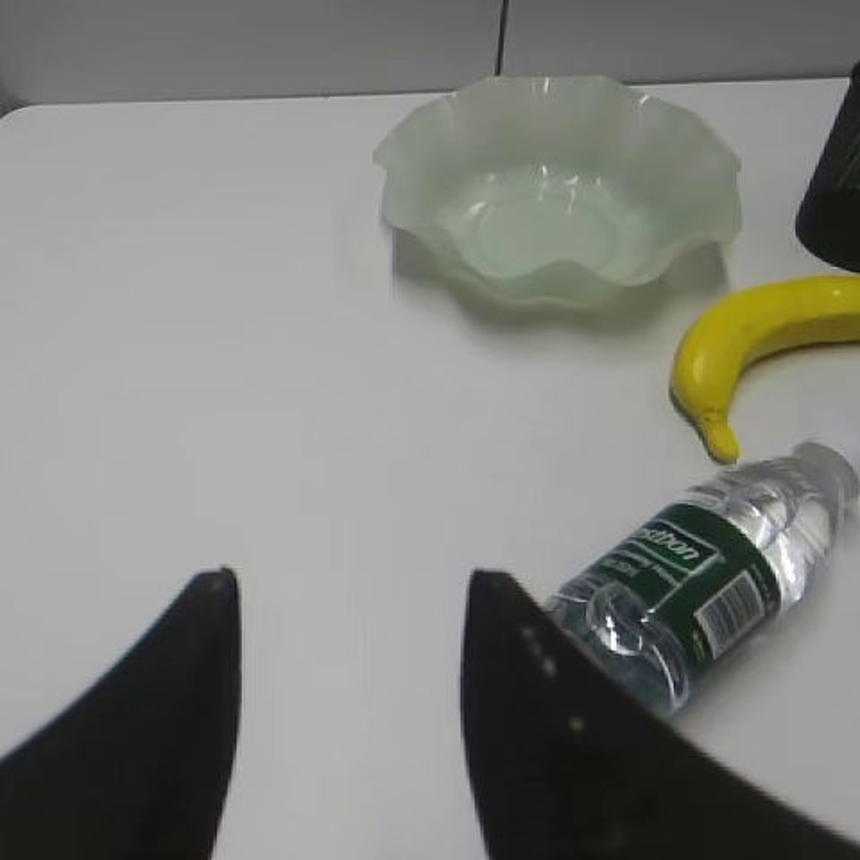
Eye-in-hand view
### If you convert top-origin pixel y to y-up coordinates using y' = height - y, which has the larger y', the bottle located at 726,559 or the banana located at 834,309?
the banana

### If the photo were read like a map with north at the top, which of the banana located at 834,309 or the bottle located at 726,559 would be further north?
the banana

